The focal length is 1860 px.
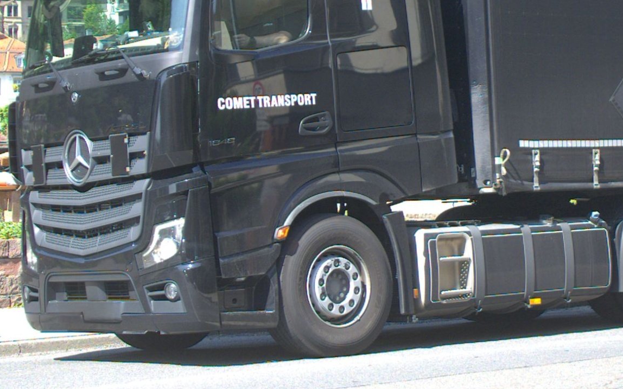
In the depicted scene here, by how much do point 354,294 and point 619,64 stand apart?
3.31 m

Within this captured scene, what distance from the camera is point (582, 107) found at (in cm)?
1499

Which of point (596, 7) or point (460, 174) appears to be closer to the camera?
point (460, 174)

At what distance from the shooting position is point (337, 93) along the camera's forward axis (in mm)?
13623

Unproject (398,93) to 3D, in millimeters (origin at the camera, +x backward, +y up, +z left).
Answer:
(-13818, 748, -648)

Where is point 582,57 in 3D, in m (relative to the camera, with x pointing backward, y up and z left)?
(-14.99, 1.09, -2.18)

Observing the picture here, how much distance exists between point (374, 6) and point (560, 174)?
231 centimetres

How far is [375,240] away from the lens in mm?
13545

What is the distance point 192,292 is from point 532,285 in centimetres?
294

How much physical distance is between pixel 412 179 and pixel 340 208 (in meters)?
0.77

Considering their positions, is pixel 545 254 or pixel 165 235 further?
pixel 545 254

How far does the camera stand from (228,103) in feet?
42.5

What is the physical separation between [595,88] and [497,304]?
2.00m

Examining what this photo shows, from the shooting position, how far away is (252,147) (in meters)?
13.1

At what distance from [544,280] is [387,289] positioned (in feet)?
5.44

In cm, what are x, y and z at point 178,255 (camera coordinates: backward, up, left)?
(-1314, -43, 94)

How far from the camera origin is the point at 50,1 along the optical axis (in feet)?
48.1

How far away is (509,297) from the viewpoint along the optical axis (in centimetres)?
1442

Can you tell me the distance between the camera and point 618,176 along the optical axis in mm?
15179

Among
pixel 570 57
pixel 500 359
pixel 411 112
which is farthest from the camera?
pixel 570 57

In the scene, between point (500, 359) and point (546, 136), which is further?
point (546, 136)

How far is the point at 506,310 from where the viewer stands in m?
14.5

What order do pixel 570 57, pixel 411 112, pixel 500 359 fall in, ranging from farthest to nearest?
1. pixel 570 57
2. pixel 411 112
3. pixel 500 359
